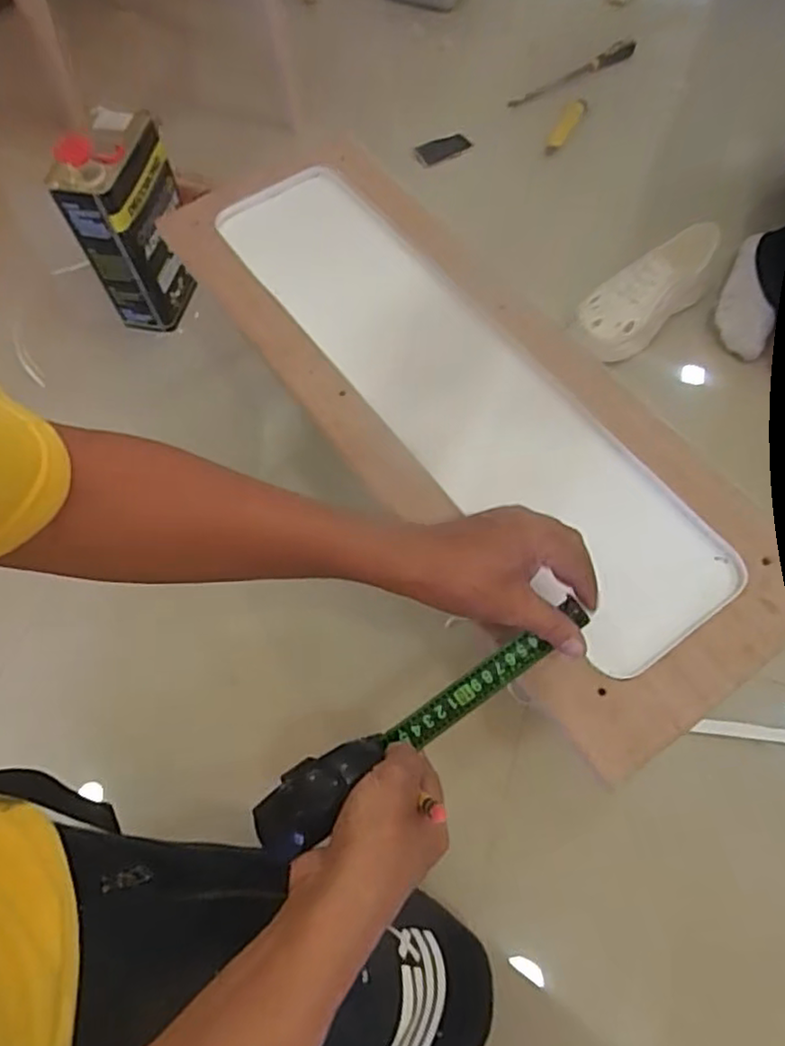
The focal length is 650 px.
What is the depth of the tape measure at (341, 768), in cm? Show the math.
Opposite edges: (264, 849), (526, 633)
Actual size: about 21.6 cm
Size in pixels = sqrt((526 - 264)^2 + (849 - 633)^2) = 340 px
Depth = focal length * actual size / size in pixels = 650 * 21.6 / 340 = 41.3 cm
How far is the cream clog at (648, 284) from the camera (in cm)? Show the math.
Opposite edges: (586, 345), (720, 229)
Actual size: about 25.1 cm
Size in pixels = sqrt((720 - 586)^2 + (345 - 229)^2) = 177 px
Depth = focal length * actual size / size in pixels = 650 * 25.1 / 177 = 92.2 cm
